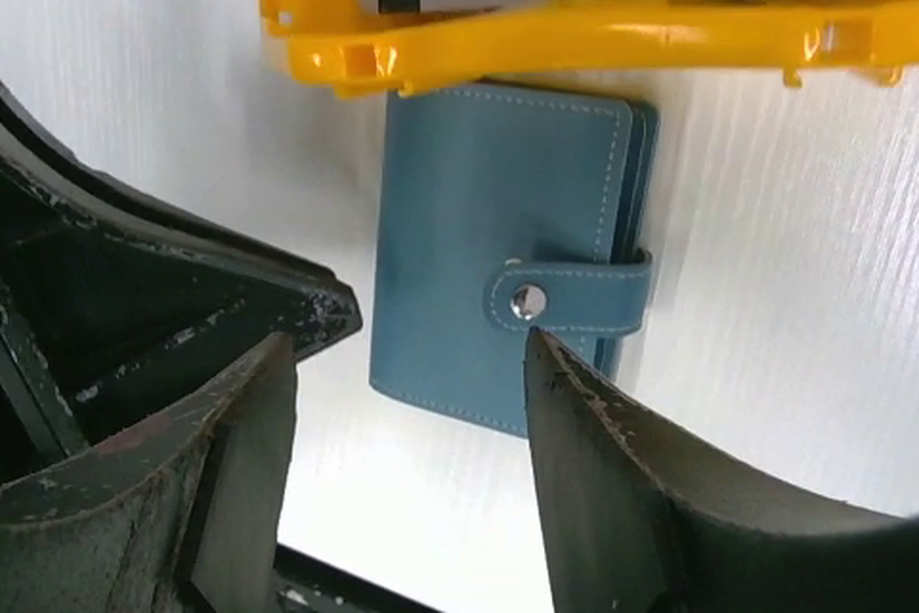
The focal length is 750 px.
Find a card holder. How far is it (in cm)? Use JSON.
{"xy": [512, 184], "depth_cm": 21.2}
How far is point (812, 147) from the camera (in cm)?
19.6
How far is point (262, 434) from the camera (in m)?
0.11
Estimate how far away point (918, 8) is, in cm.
11.8
